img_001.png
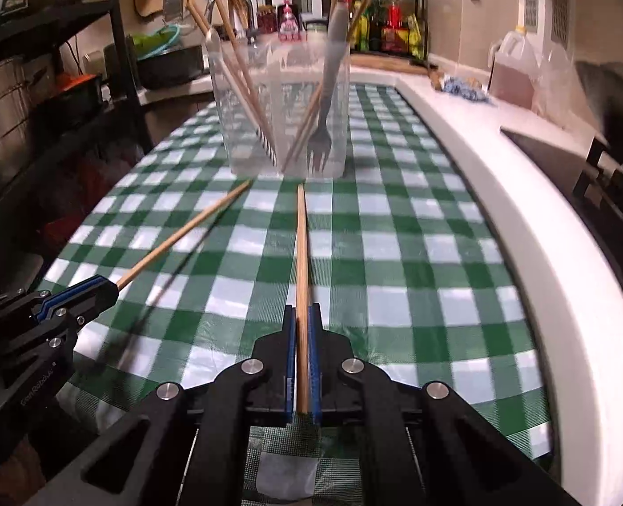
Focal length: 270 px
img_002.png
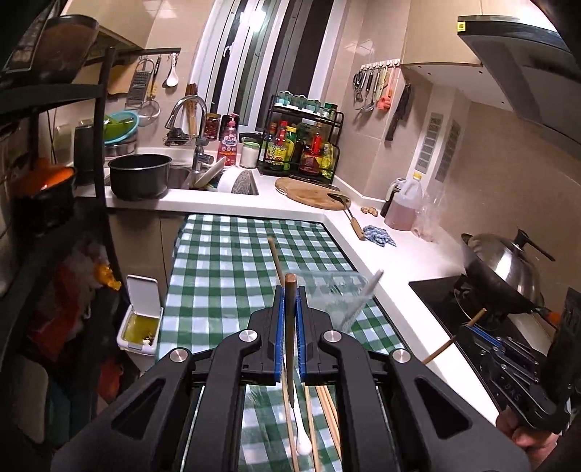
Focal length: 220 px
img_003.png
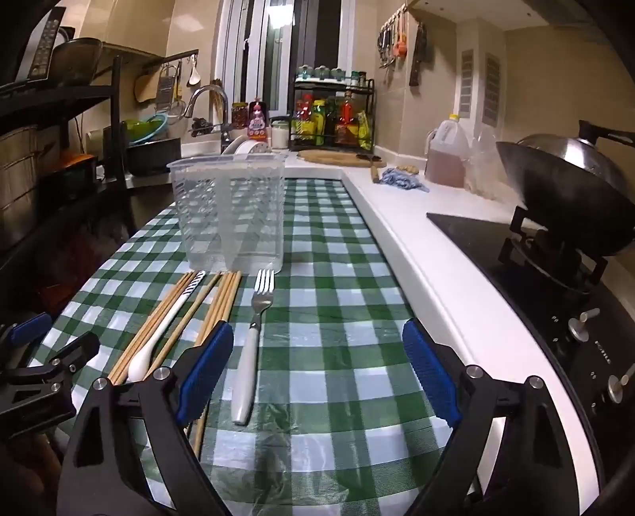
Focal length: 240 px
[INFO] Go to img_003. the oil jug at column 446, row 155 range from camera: 63.9 centimeters
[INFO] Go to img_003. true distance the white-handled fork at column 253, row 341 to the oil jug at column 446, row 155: 74.9 centimeters
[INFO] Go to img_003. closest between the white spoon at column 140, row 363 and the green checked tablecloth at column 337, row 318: the white spoon
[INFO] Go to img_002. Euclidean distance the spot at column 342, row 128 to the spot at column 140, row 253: 115.8 centimeters
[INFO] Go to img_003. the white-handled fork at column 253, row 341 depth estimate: 21.9 centimeters
